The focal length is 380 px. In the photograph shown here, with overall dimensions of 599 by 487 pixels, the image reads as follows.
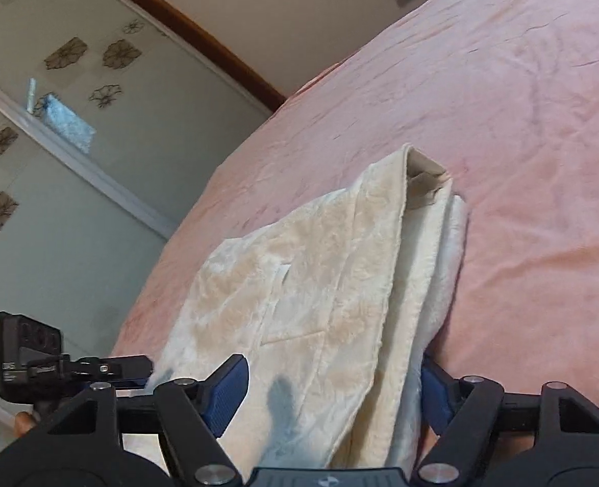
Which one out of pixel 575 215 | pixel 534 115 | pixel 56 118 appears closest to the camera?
pixel 575 215

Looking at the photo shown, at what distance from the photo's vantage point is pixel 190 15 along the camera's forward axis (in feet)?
4.463

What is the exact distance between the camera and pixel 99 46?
1.169 metres

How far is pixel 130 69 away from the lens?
4.039ft

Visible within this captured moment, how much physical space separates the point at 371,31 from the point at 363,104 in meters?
1.050

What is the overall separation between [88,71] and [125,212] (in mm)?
581

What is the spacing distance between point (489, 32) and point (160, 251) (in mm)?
1039

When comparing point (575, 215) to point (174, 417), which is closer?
point (174, 417)

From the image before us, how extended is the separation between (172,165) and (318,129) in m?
0.918

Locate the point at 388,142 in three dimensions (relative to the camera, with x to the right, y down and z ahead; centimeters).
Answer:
(6.5, -7.7, 27.5)

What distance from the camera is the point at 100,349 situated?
0.898 m

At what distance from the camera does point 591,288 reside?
0.093 meters

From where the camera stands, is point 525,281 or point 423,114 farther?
point 423,114

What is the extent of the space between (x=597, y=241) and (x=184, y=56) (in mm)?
1619

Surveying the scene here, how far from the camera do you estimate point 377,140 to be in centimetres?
29.5

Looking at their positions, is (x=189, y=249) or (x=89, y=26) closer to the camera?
(x=189, y=249)

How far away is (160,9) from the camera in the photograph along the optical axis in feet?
4.344

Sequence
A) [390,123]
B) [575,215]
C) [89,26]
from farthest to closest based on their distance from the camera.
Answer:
[89,26] → [390,123] → [575,215]

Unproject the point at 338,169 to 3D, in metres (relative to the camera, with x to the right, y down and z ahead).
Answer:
(0.032, -0.064, 0.323)

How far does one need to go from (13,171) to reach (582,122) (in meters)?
1.234

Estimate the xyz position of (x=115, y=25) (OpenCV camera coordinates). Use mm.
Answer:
(-756, -888, 1231)

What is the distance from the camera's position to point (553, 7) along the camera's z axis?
0.197m

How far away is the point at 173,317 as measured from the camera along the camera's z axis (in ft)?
1.429
